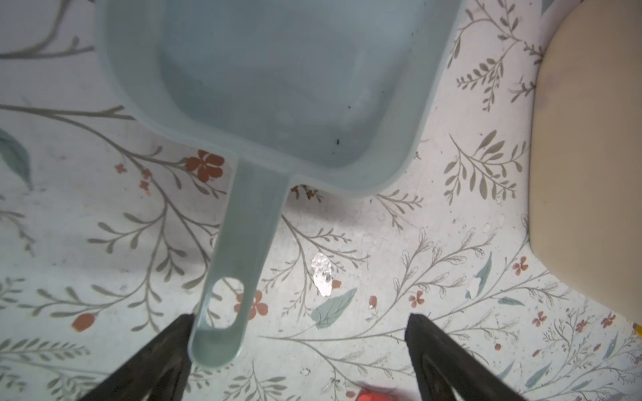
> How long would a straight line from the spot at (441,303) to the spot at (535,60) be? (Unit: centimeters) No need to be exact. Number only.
15
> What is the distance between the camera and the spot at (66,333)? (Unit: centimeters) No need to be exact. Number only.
11
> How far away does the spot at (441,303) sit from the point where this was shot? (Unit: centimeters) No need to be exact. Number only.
16
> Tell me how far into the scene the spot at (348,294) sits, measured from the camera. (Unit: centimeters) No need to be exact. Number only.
14
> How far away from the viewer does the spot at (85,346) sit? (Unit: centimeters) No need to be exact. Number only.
11
